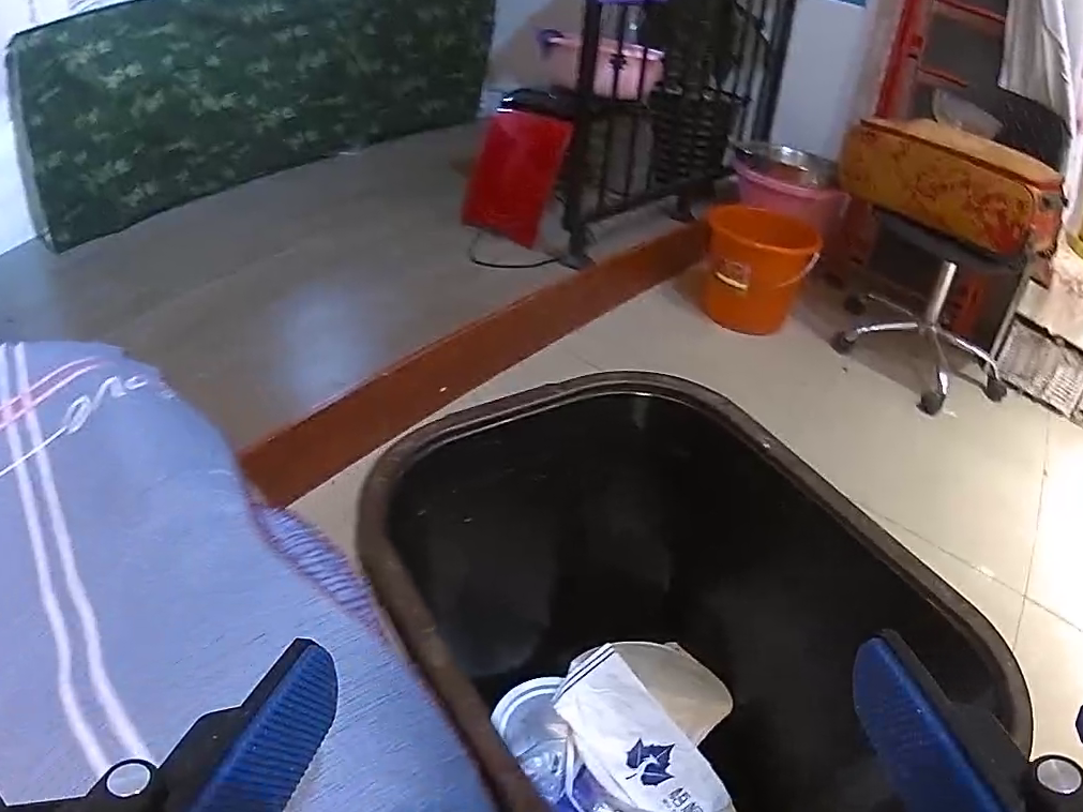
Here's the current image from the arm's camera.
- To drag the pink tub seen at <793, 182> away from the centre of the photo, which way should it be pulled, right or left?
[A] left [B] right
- B
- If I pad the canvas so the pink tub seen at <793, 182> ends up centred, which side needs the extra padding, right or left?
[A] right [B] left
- A
